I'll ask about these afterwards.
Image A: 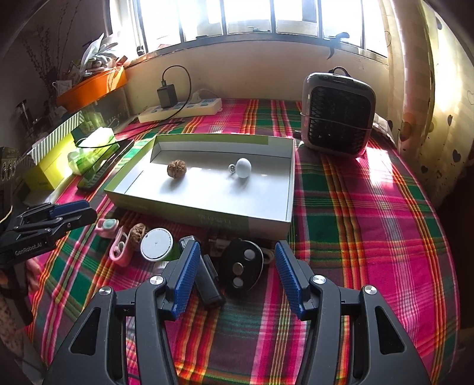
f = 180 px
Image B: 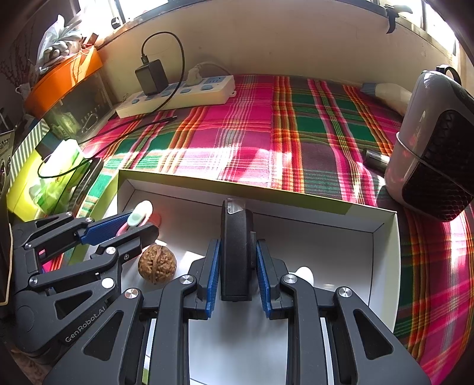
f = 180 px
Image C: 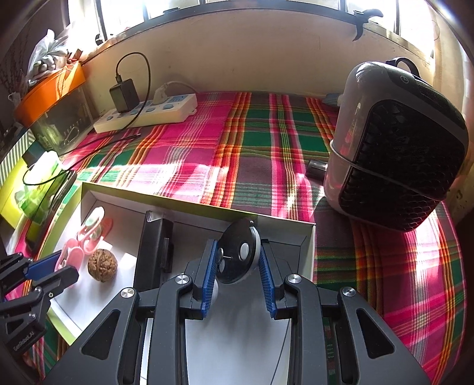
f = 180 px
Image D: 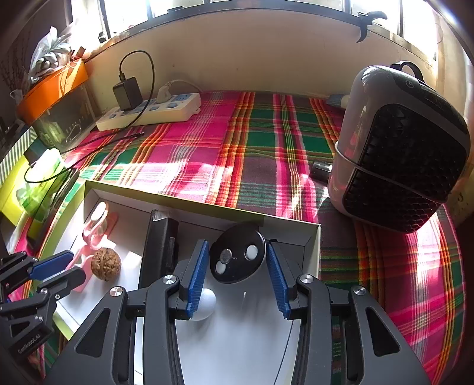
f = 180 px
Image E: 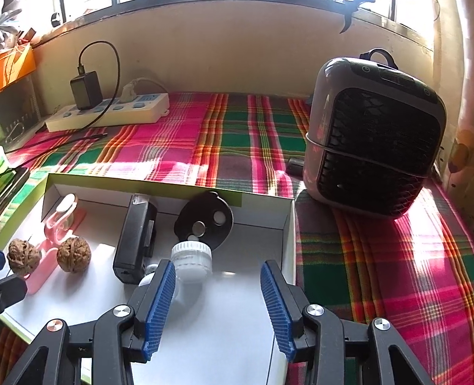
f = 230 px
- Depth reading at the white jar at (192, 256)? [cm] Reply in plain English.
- Roughly 13.8 cm.
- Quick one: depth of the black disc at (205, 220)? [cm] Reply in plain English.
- Close to 16.0 cm.
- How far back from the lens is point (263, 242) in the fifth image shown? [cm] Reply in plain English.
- Approximately 17.6 cm.
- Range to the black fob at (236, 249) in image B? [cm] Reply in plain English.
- About 10.6 cm.
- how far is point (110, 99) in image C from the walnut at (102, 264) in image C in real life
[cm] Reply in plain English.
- The distance is about 49.0 cm.
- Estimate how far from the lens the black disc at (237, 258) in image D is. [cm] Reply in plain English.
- The depth is 11.5 cm.
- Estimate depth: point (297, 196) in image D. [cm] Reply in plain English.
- 16.7 cm, roughly.
